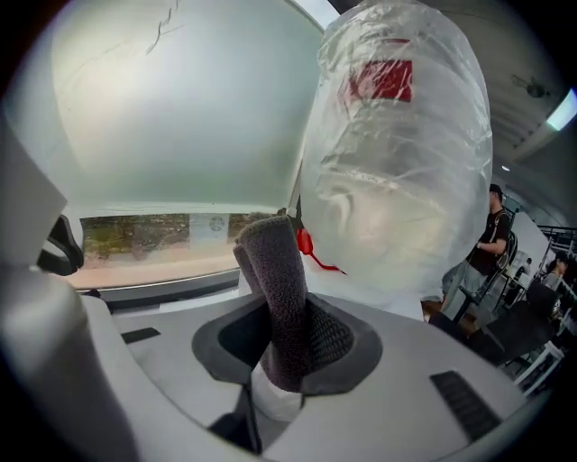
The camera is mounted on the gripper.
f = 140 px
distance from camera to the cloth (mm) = 81
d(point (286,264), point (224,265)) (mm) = 764
